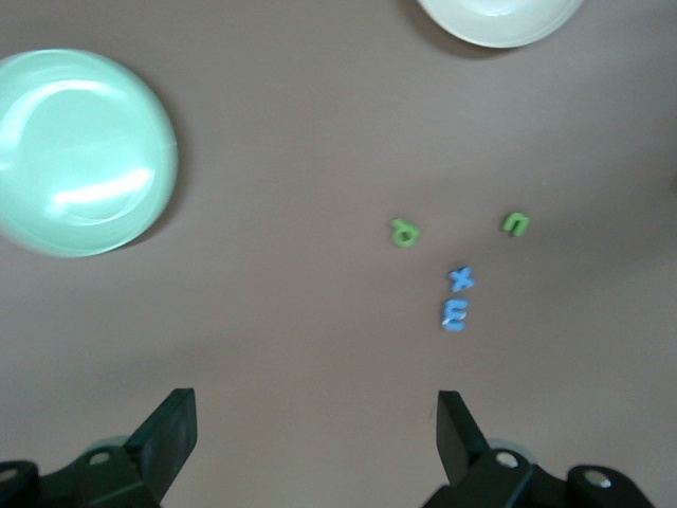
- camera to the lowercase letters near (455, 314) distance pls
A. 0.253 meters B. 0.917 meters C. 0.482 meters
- C. 0.482 meters
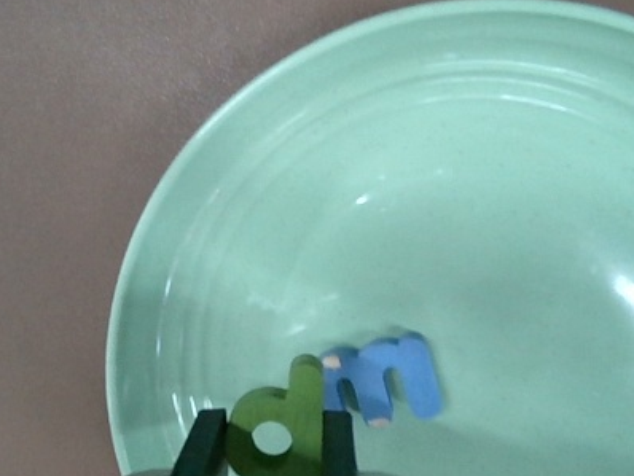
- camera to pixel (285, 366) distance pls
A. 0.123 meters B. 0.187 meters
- B. 0.187 meters
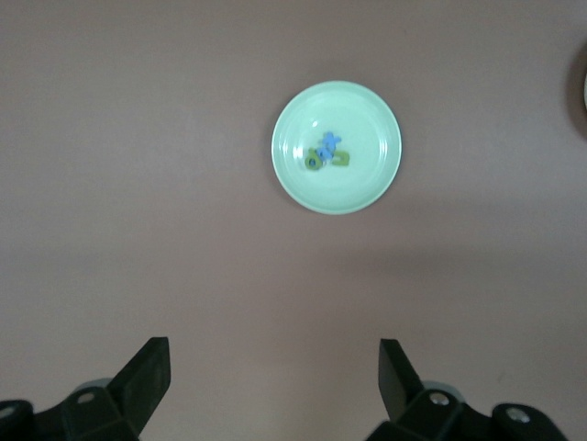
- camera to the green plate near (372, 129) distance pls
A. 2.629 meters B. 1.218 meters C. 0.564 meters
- C. 0.564 meters
